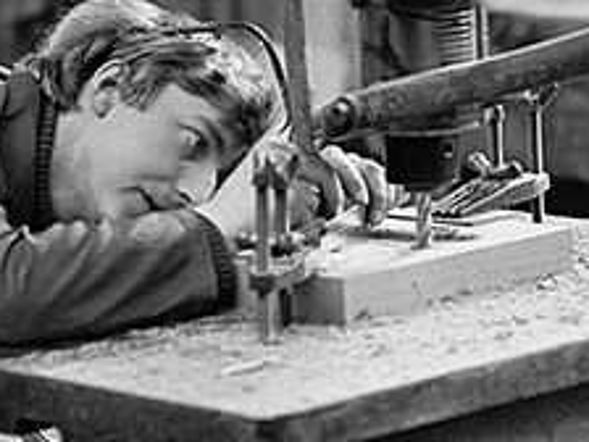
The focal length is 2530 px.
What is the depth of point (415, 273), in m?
1.92
